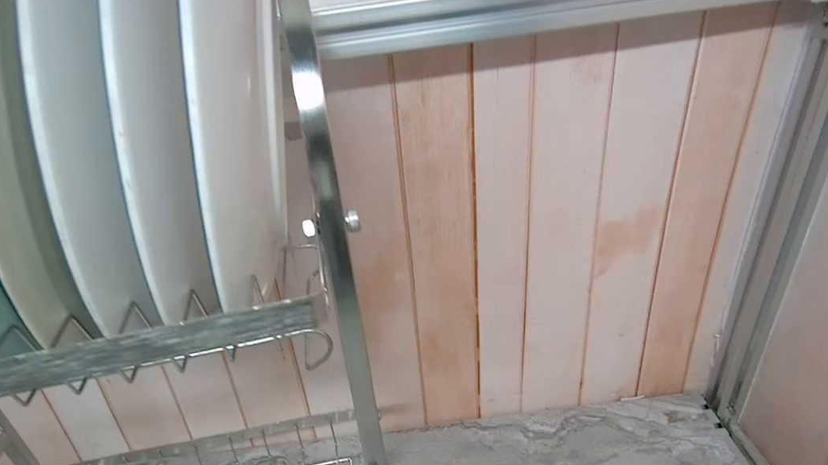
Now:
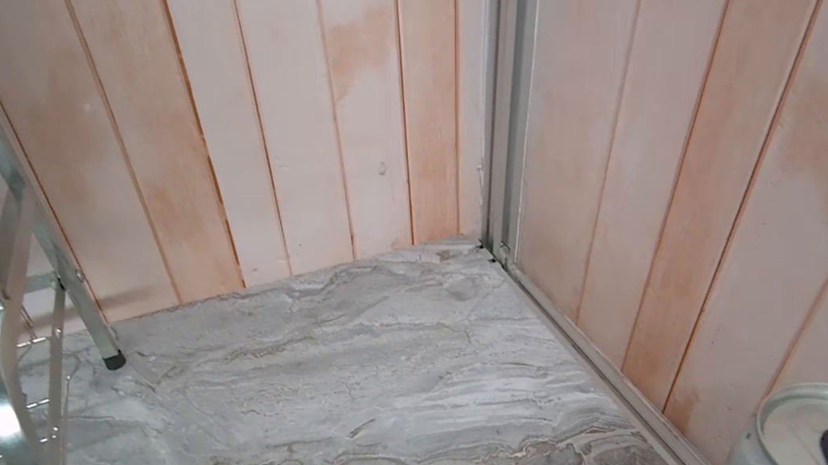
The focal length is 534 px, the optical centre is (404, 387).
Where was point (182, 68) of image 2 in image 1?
[475, 252]
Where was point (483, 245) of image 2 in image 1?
[709, 404]
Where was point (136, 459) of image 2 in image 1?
out of view
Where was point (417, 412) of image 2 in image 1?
out of view
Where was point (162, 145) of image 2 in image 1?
[445, 305]
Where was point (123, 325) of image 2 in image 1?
[387, 439]
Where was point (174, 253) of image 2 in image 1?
[432, 382]
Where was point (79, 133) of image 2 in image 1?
[387, 294]
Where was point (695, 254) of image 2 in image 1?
out of view
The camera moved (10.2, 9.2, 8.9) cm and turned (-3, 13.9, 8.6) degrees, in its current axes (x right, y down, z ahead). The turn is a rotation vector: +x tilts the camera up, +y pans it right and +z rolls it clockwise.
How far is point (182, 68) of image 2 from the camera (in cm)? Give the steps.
Same point in image 1: (475, 252)
Lens distortion: small, but non-square pixels can throw off triangulation
Depth ≈ 43.9 cm
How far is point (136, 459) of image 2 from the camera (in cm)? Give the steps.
Same point in image 1: out of view, so can't triangulate
Depth ≈ 38.3 cm
